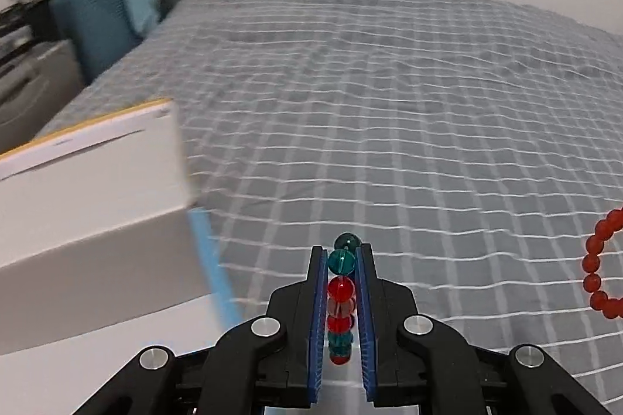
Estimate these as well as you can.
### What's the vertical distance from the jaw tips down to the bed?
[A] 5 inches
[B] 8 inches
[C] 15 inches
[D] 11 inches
[B]

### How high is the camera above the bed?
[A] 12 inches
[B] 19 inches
[A]

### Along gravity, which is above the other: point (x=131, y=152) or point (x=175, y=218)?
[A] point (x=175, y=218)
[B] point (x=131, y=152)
[A]

